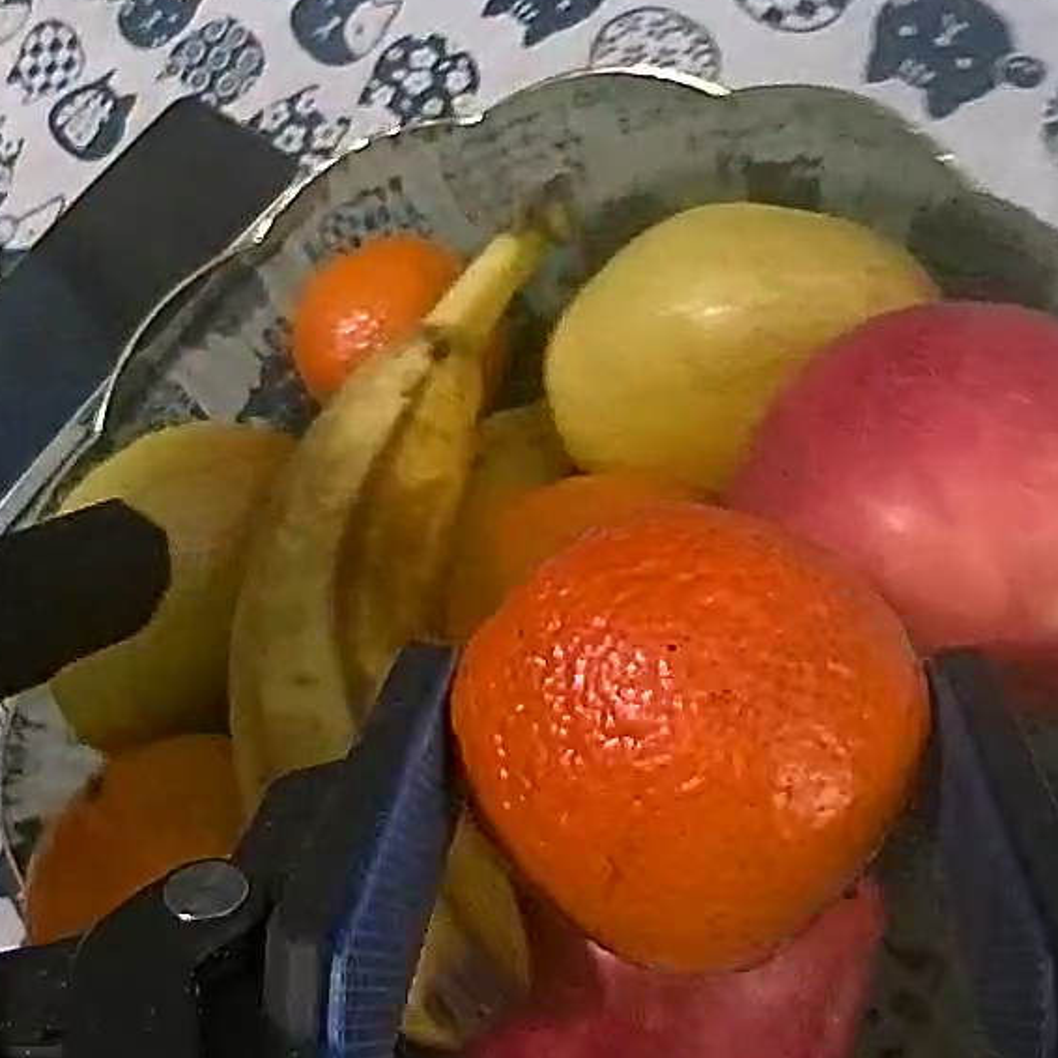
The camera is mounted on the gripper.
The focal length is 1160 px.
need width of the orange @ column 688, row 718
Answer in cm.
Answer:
4.2 centimetres
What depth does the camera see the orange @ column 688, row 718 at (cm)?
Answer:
9.5 centimetres
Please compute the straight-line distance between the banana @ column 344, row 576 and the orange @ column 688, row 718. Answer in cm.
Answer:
10.2 centimetres
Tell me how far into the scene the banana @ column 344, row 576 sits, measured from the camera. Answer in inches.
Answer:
7.1 inches
